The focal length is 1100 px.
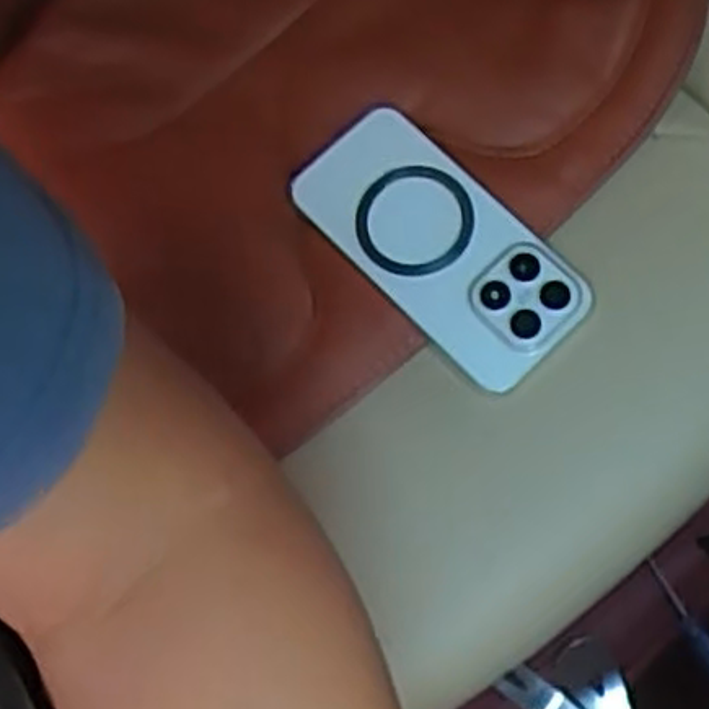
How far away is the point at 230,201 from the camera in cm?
56.8

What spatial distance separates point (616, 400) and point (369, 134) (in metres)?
0.184

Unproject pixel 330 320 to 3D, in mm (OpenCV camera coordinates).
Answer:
(-12, -17, 540)

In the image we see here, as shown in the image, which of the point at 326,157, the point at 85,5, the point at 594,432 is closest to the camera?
the point at 594,432

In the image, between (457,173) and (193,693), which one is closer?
(193,693)

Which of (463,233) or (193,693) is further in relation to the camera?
(463,233)

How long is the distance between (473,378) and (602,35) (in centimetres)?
20.0

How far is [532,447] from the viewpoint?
0.507 metres

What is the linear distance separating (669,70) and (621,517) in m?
0.232

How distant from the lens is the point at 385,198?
0.540 meters

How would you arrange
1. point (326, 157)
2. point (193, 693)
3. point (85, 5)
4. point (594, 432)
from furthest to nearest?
point (85, 5) > point (326, 157) > point (594, 432) > point (193, 693)

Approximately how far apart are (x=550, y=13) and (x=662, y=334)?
0.639 ft

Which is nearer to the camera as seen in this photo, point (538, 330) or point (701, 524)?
point (538, 330)

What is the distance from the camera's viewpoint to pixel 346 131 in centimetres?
56.7

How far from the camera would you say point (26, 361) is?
25.1 centimetres

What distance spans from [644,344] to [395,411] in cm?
12.1

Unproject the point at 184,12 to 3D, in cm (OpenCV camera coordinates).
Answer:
(-10.0, -20.3, 64.7)

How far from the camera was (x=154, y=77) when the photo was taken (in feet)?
2.094

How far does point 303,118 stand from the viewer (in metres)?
0.593

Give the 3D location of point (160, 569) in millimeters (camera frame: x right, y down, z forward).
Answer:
(-47, 52, 281)

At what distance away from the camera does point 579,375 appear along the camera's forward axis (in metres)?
0.506

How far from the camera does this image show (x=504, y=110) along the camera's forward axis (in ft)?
1.863

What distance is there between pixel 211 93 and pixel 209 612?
40.5cm
